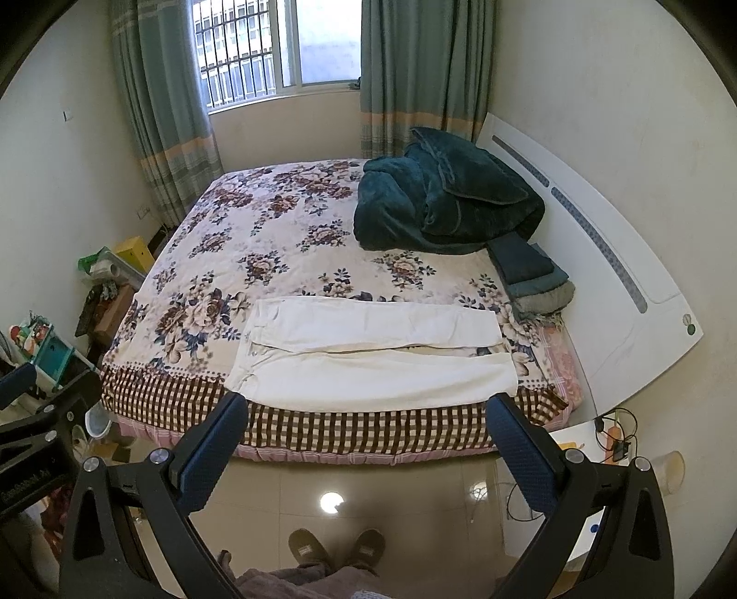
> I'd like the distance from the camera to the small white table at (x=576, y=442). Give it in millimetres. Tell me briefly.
Maybe 652 millimetres.
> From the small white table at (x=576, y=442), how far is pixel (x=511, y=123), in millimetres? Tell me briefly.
Around 1637 millimetres, point to point.
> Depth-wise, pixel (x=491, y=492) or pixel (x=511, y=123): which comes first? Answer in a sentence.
It's pixel (x=491, y=492).
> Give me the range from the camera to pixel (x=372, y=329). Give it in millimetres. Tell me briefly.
892 millimetres.
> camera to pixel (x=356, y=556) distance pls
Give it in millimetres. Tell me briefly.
Approximately 771 millimetres.
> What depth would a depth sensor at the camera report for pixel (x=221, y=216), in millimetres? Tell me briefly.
Around 1363 millimetres.
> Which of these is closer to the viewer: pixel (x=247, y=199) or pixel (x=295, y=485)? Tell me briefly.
Pixel (x=295, y=485), it seems.
